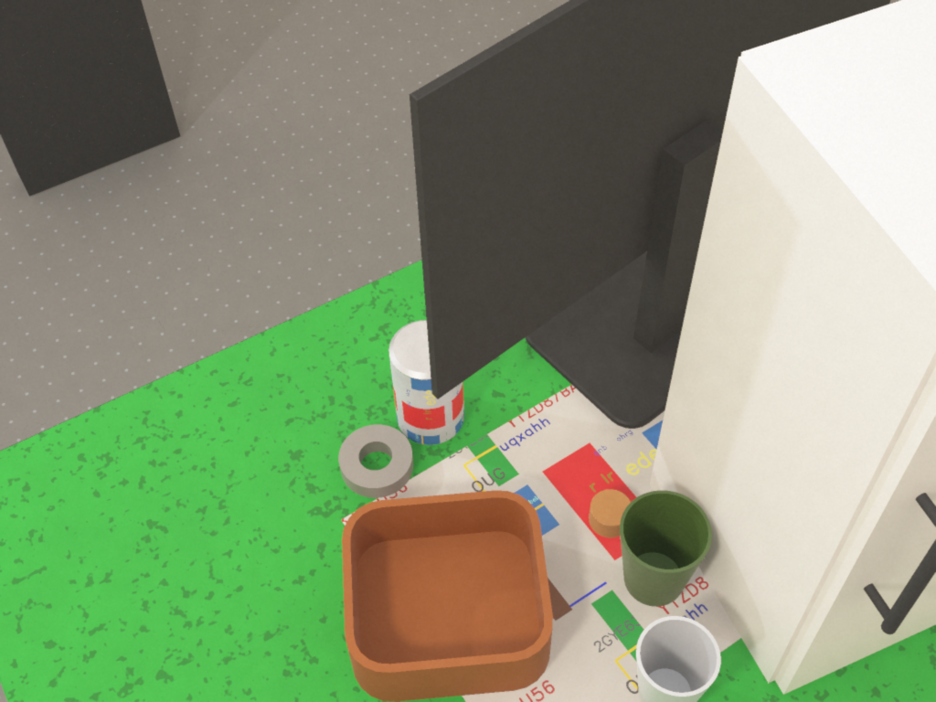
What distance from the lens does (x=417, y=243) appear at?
2.145m

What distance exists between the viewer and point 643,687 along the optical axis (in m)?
0.995

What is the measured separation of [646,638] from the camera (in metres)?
0.994

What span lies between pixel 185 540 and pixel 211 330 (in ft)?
3.096

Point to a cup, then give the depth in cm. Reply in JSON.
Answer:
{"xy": [675, 660], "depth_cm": 104.0}

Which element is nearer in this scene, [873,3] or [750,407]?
[750,407]

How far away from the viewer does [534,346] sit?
1249mm

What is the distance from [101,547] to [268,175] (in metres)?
1.222

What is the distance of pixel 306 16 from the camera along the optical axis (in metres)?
2.503

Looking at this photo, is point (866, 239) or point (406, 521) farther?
point (406, 521)

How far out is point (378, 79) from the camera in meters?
2.389

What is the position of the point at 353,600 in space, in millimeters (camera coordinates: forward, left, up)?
(1035, 97, -211)

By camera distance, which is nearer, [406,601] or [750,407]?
[750,407]

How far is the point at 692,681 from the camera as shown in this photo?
1.036 metres

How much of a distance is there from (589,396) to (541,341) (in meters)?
0.080

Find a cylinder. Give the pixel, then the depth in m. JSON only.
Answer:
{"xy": [607, 512], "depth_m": 1.119}

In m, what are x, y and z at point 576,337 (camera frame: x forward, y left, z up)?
(1.252, -0.111, 0.014)

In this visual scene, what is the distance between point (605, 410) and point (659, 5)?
44.0cm

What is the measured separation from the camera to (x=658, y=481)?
1136 millimetres
